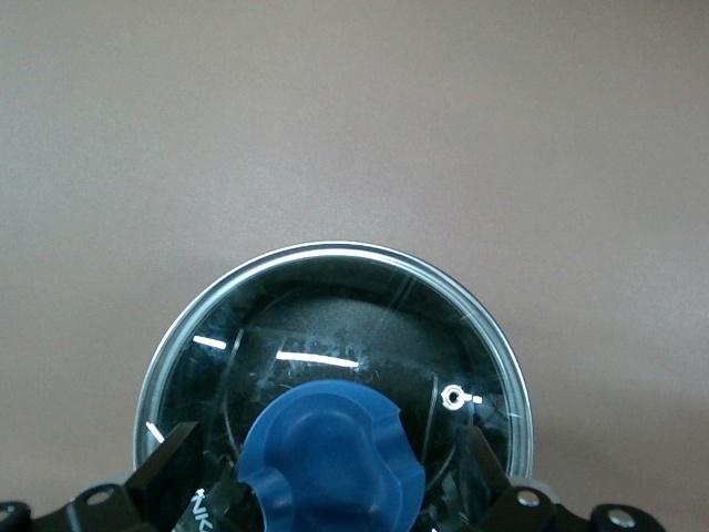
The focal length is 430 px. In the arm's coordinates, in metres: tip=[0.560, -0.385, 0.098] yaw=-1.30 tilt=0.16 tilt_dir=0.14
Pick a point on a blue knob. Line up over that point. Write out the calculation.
Blue knob: pixel (328, 462)
Spot straight below the gripper: (331, 433)
Error right in the picture: about 0.000 m
Error up in the picture: about -0.004 m
Picture right, in the arm's axes = (cos(yaw), sin(yaw)) = (cos(-1.30), sin(-1.30)) = (0.267, -0.964)
Picture up, in the arm's axes = (-sin(yaw), cos(yaw)) = (0.964, 0.267)
Move = error right * picture right + error up * picture up = 0.000 * (0.267, -0.964) + (-0.004) * (0.964, 0.267) = (-0.004, -0.001) m
Goal = tip + move = (0.560, -0.385) + (-0.004, -0.001) = (0.556, -0.386) m
Length of the move = sqrt((-0.004)^2 + (-0.001)^2) = 0.004 m
Lined up before the move (within 0.02 m)? 0.004 < 0.02, so yes
